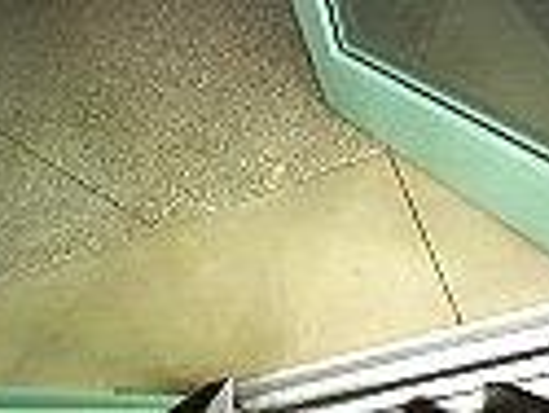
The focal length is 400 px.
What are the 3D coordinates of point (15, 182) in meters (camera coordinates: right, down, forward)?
(-0.917, -0.086, 1.494)

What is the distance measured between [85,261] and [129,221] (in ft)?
0.579

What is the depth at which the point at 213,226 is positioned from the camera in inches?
45.93

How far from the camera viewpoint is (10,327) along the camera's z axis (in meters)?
1.233

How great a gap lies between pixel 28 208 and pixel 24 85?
61.9 centimetres

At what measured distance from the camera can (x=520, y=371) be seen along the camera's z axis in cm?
75.7

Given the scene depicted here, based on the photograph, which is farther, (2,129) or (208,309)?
(2,129)

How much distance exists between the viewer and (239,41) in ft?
4.764

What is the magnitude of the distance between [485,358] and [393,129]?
54.9 centimetres

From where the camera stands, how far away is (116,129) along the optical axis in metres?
1.458

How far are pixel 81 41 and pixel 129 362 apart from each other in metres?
1.387

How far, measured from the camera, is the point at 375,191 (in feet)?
3.276

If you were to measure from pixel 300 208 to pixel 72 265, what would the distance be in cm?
74.2

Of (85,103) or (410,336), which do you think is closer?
(410,336)

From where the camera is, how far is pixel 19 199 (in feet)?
4.743

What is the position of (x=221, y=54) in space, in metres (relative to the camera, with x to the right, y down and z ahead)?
(-0.187, -0.546, 1.450)

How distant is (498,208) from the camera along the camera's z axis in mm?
837

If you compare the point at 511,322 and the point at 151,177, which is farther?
the point at 151,177

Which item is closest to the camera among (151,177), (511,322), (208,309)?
(511,322)

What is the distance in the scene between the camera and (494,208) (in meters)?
0.852

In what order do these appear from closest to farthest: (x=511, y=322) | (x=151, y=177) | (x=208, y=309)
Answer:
(x=511, y=322) < (x=208, y=309) < (x=151, y=177)

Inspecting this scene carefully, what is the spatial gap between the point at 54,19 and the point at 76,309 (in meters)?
1.408

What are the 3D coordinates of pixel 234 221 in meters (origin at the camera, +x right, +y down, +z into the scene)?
(-0.110, 0.044, 1.148)
